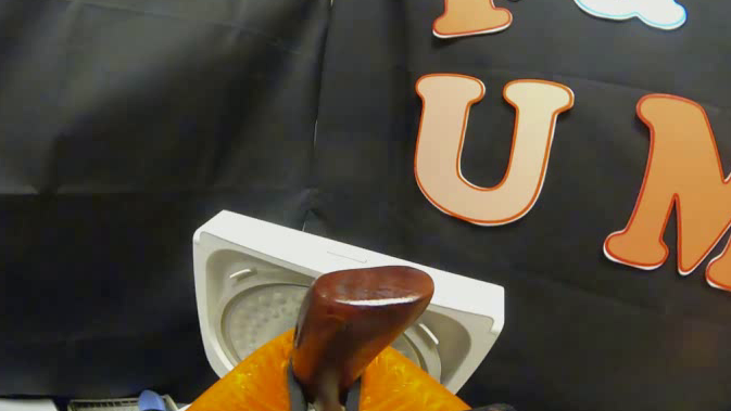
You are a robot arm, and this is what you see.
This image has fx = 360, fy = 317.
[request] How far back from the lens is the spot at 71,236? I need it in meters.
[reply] ~0.484 meters
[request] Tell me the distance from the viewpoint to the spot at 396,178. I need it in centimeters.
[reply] ~84.4 centimeters
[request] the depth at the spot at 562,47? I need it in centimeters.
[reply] ~54.1 centimeters
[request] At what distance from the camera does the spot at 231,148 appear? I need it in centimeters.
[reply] ~77.0 centimeters
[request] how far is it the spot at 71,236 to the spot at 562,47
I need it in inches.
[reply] ~40.8 inches
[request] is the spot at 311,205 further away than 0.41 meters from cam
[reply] yes
